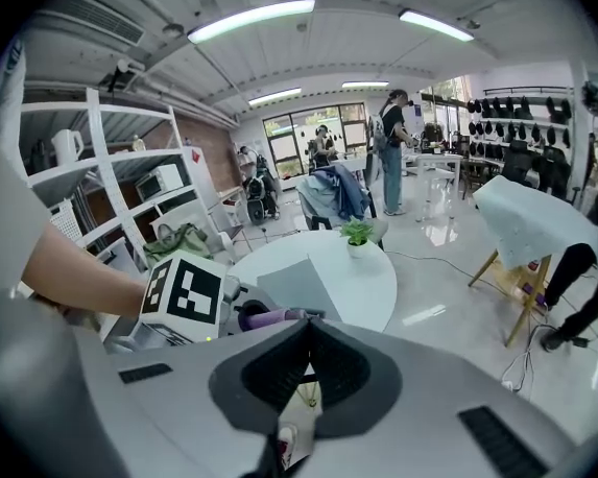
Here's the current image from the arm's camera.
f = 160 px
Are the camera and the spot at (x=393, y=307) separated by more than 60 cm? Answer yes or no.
no
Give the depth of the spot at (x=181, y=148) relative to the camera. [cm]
140.2 cm.
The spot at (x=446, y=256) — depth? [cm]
Estimated at 106.8 cm.
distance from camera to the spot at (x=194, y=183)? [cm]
It's roughly 160.3 cm from the lens.
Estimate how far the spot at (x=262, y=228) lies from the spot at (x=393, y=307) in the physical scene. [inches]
roughly 102.7 in
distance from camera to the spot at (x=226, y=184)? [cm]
Close to 372.4 cm.
